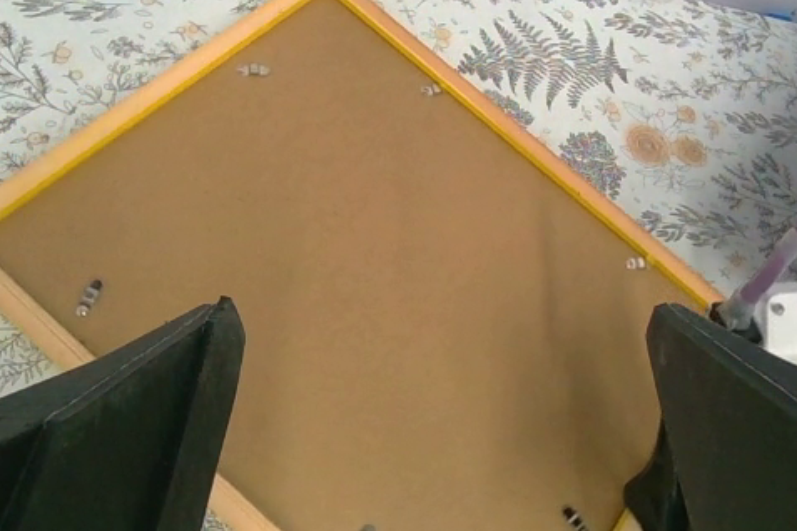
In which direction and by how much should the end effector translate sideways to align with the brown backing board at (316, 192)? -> The off-center distance of the brown backing board at (316, 192) from the gripper centerline is 9 cm left.
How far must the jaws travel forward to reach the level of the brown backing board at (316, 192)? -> Looking down the gripper's axis, the fingertips are behind the brown backing board at (316, 192) by 25 cm.
